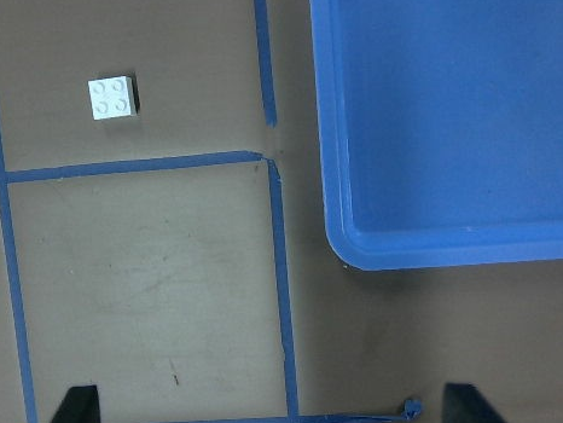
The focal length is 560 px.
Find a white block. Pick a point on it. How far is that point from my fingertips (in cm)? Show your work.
Where the fingertips would meet: at (273, 390), depth ≈ 16.0 cm
White block: at (112, 102), depth ≈ 46.1 cm
Forward = object depth − fingertip depth = 46.1 − 16.0 = 30.1 cm
Right of the fingertips ≈ -10.9 cm
Down from the fingertips ≈ -13.0 cm
Straight-line distance = √(forward² + right² + down²) = √(30.1² + (-10.9)² + (-13.0)²) = 34.6 cm
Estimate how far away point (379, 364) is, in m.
0.49
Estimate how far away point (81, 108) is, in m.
0.48
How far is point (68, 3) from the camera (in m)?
0.47
